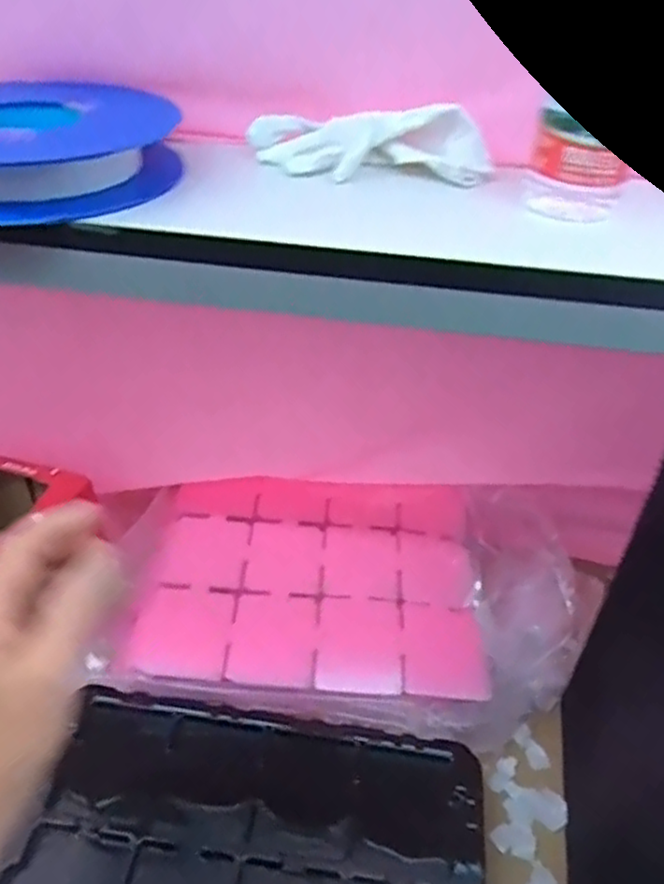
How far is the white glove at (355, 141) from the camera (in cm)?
51.3
